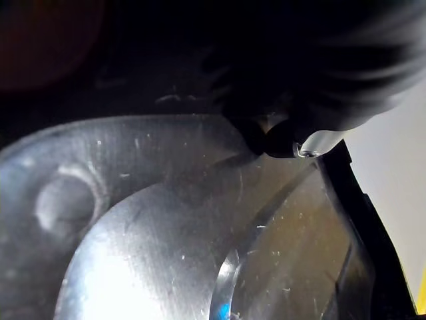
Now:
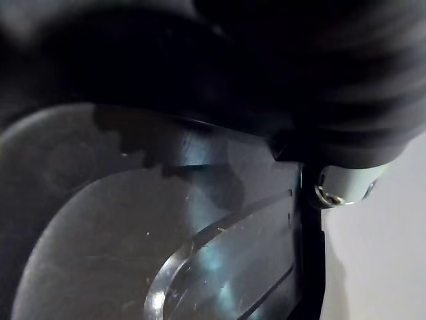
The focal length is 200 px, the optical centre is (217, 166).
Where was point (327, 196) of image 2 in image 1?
on the gripper
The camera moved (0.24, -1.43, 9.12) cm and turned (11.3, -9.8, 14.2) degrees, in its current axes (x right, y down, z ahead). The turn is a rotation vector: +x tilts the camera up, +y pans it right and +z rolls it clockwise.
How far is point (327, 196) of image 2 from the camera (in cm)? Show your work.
Same point in image 1: it moves with the camera, so can't triangulate
Estimated depth ≈ 12.0 cm
